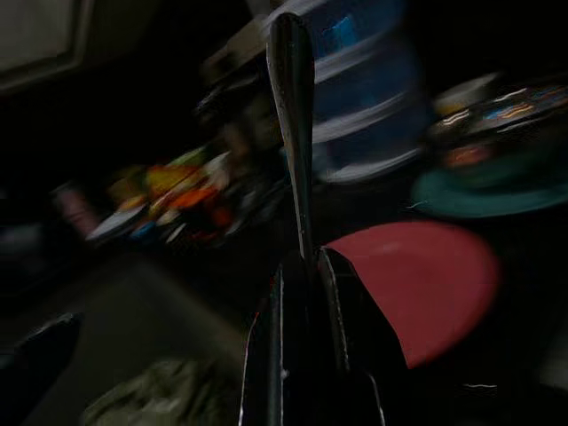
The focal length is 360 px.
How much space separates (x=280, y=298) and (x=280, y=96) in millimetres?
58

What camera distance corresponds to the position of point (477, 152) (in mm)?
387

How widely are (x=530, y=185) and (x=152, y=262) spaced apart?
74.3 centimetres

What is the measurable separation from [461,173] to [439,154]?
34mm

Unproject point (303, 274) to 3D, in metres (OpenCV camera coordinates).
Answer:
(0.004, 0.016, 0.087)

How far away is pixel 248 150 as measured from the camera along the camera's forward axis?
0.89m

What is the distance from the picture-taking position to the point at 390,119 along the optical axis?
2.008 feet

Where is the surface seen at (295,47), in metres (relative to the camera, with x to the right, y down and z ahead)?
(0.003, -0.046, 0.104)

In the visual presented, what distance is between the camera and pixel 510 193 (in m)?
0.39

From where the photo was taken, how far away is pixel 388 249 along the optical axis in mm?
397

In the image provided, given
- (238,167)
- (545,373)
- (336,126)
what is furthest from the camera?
(238,167)

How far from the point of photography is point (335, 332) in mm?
69

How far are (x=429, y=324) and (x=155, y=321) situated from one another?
0.67 metres

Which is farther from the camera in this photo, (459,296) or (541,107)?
(541,107)

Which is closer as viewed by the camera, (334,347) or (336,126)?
(334,347)

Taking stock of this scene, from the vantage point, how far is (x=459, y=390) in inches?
8.77

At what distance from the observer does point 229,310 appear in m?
0.46
